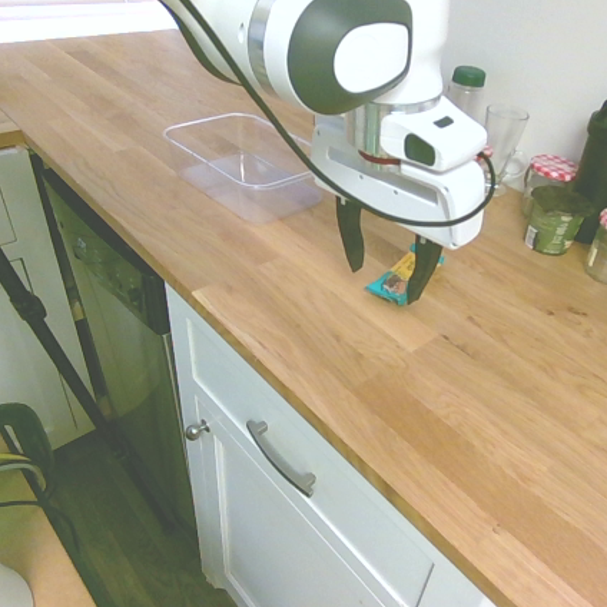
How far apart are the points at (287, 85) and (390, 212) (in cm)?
19.0
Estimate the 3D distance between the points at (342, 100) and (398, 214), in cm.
16.7
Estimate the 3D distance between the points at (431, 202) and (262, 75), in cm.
18.7
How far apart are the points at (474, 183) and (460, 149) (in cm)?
3.9
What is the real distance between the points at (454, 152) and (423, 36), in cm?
9.3
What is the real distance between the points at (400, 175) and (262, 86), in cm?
15.7
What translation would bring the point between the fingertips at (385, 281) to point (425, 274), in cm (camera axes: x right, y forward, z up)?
3.9, -5.1, 0.6
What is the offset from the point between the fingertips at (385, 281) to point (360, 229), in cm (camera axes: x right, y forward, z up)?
-3.0, -1.2, 5.8
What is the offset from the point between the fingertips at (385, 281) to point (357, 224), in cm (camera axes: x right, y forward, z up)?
-3.3, -2.0, 6.3
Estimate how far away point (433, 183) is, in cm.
50.0
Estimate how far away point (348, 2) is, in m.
0.368
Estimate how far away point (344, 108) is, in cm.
40.6
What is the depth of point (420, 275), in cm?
57.5
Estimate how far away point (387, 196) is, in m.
0.545
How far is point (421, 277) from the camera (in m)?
0.581
